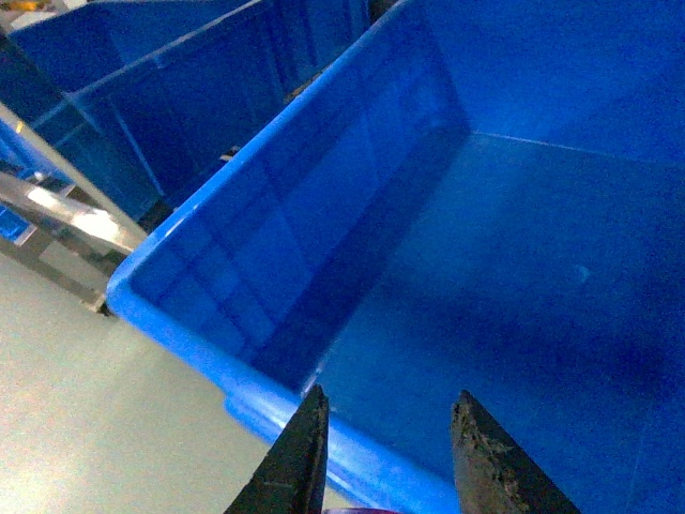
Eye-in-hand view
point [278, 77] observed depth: 69 cm
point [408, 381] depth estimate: 35 cm
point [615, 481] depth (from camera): 28 cm
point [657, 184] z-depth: 42 cm
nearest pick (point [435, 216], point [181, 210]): point [181, 210]
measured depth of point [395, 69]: 45 cm
